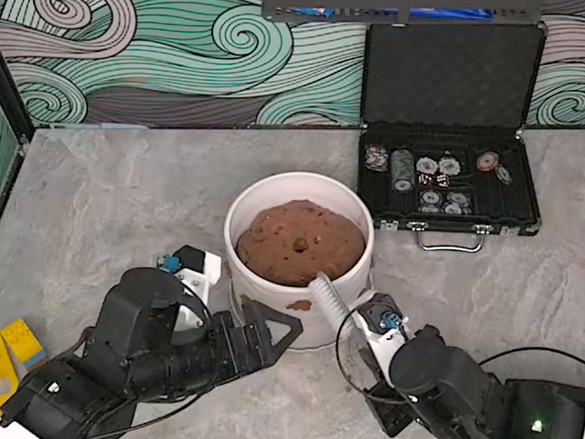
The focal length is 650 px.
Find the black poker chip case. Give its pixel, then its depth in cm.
(443, 151), 118.5 cm
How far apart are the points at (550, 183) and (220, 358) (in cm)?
74.7
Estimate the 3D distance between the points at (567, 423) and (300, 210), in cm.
52.2
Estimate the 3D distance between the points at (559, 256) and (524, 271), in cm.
6.8
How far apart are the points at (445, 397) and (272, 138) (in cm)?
74.8
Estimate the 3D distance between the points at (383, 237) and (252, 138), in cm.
32.2
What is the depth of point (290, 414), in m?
0.89
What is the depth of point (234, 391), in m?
0.91
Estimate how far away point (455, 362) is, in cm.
54.3
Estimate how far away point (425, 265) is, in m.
1.04
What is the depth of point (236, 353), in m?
0.63
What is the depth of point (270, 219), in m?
0.97
